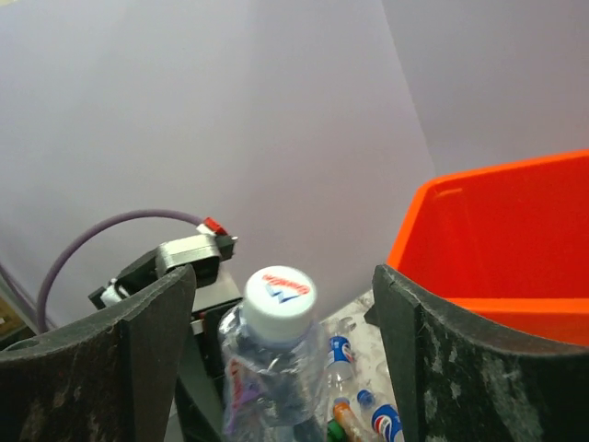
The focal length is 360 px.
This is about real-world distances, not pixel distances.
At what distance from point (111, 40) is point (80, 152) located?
22.8 cm

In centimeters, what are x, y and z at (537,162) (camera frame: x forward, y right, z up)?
(49.6, 33.5, 8.5)

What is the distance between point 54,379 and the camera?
62mm

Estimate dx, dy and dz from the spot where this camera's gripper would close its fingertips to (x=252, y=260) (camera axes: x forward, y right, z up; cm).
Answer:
(76.9, -10.8, -7.3)

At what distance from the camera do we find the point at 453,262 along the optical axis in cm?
59.1

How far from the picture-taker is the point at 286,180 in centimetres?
90.1

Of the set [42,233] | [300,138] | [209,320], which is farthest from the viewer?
[300,138]

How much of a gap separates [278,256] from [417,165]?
1.567ft

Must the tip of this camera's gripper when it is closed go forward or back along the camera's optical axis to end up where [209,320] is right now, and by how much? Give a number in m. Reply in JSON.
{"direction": "forward", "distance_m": 0.118}

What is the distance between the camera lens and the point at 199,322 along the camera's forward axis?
10.44 inches

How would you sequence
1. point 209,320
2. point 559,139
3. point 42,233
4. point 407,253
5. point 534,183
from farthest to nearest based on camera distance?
point 42,233 > point 559,139 > point 534,183 > point 407,253 > point 209,320

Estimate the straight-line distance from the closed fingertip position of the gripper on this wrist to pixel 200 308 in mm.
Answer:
146

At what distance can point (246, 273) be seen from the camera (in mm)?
920

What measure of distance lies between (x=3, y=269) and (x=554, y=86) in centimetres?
111.7

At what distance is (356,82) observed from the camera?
2.976 feet

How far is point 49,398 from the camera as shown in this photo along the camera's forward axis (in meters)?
0.061

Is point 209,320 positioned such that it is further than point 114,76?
No

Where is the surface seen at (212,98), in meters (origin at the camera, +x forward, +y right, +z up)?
(0.791, -0.188, 0.274)

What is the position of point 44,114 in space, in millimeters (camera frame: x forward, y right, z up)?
(686, -487, 210)

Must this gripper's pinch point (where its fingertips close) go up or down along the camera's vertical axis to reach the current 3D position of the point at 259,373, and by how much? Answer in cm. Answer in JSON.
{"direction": "down", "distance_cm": 4.7}

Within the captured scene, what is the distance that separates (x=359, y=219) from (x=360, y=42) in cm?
45.2

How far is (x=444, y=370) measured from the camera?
0.074 meters

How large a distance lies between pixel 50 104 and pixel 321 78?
1.899 feet

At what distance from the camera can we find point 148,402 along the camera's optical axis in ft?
0.327

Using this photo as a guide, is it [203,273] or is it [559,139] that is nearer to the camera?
[203,273]

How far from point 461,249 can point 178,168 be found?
1.962 feet

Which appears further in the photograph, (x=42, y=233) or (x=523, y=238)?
(x=42, y=233)
